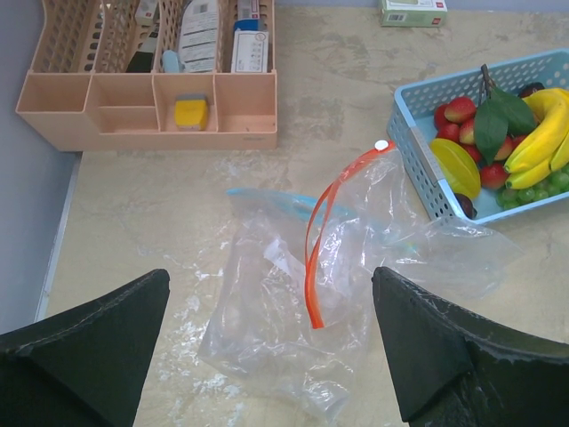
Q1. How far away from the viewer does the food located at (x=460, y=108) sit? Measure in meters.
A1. 0.472 meters

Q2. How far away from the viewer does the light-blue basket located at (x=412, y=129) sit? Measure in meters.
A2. 0.437 meters

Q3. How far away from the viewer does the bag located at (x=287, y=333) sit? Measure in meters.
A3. 0.405 meters

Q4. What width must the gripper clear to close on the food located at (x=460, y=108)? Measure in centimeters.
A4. 4.0 centimeters

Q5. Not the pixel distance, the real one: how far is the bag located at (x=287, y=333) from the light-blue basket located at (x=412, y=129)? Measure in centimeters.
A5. 29.5 centimeters

